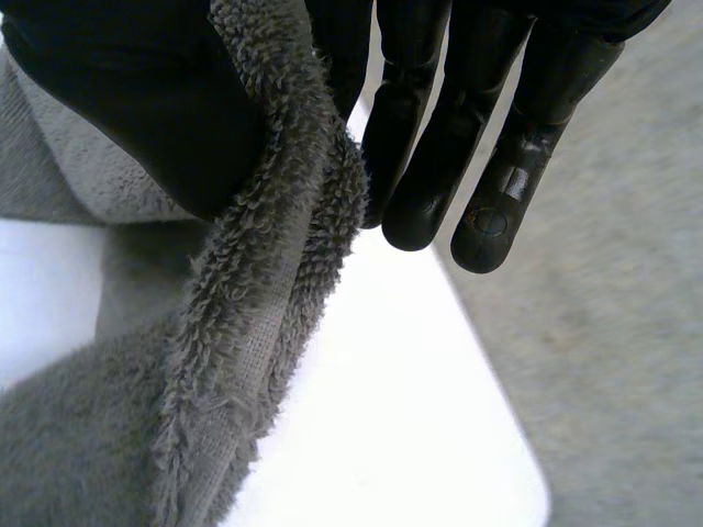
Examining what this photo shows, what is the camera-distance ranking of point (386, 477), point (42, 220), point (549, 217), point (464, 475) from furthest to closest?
point (549, 217), point (464, 475), point (386, 477), point (42, 220)

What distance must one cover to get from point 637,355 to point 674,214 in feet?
0.654

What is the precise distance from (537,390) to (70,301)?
0.658m

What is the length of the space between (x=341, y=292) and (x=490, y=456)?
1.085 feet

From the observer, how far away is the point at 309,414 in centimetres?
40.4

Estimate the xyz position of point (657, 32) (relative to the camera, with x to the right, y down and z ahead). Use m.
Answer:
(0.395, -0.291, 0.548)

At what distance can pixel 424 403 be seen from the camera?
1.790 feet

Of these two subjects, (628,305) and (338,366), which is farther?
(628,305)

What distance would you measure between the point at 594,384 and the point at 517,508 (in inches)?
8.35

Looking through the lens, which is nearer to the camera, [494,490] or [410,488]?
[410,488]

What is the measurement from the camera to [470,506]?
523 mm

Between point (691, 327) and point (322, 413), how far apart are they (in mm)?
502

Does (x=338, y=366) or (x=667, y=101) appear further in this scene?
(x=667, y=101)

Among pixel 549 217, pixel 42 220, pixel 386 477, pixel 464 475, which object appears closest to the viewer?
pixel 42 220

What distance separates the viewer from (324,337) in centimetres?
46.3

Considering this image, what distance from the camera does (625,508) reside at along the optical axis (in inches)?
25.02

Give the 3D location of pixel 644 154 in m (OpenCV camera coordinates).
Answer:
(0.395, -0.141, 0.571)

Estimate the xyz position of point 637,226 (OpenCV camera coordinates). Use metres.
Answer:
(0.395, -0.045, 0.585)

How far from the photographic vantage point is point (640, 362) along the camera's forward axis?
60.2 cm

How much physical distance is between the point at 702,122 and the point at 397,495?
1.888 ft

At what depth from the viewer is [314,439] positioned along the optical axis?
0.397 meters

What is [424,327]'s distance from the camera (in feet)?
2.049

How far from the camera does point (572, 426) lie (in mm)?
665
